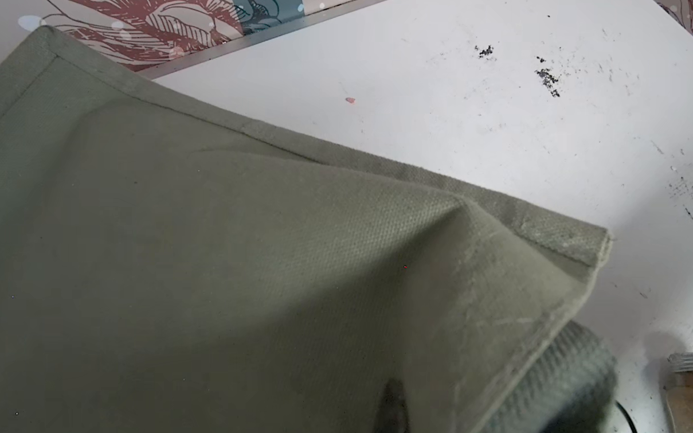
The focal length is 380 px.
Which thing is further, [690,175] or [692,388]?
[690,175]

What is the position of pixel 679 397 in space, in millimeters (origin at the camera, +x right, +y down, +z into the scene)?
(298, 153, 316)

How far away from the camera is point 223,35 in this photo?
51.7 centimetres

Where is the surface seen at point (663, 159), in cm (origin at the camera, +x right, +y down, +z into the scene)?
(40.4, -6.6, 42.9)

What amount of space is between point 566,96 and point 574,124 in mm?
44

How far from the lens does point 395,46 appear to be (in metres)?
0.49

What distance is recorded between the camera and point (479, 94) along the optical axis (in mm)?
465

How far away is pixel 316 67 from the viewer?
0.48 meters

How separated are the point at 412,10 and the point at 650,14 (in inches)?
15.53

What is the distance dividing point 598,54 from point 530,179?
24.7 centimetres

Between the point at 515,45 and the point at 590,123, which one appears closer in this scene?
the point at 590,123

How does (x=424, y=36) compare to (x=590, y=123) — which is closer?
(x=590, y=123)

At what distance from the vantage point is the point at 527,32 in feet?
1.66

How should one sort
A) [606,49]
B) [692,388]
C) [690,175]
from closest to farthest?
1. [692,388]
2. [690,175]
3. [606,49]

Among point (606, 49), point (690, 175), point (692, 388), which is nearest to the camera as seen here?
point (692, 388)

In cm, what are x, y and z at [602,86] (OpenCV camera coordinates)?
(35.4, -16.8, 47.1)

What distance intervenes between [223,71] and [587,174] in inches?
17.78

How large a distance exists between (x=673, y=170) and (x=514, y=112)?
21.1 centimetres

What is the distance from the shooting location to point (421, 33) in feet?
1.65

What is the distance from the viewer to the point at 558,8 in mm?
527

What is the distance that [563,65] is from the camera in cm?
48.6

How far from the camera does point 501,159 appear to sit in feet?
1.41

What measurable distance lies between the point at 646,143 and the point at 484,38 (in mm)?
251
